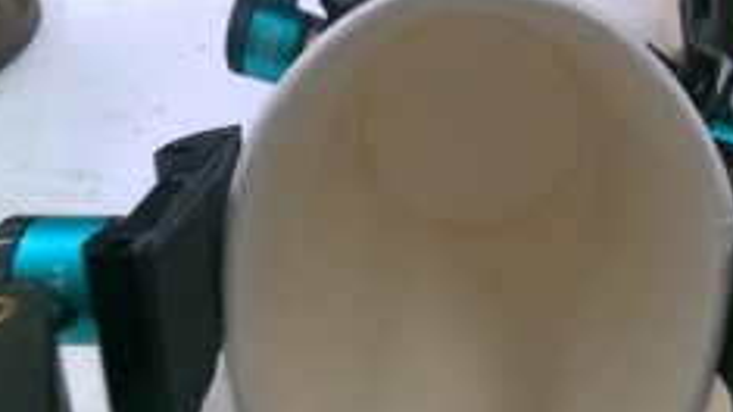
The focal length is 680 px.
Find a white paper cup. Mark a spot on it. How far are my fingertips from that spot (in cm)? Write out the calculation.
Where the fingertips would meet: at (448, 213), depth ≈ 11.4 cm
White paper cup: at (547, 407), depth ≈ 10.0 cm
Forward = object depth − fingertip depth = 10.0 − 11.4 = -1.4 cm
Right of the fingertips ≈ 1.4 cm
Down from the fingertips ≈ 2.8 cm
Total distance = √(forward² + right² + down²) = √((-1.4)² + 1.4² + 2.8²) = 3.4 cm
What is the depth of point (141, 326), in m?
0.072
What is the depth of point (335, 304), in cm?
10.8
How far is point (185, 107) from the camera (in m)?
0.299
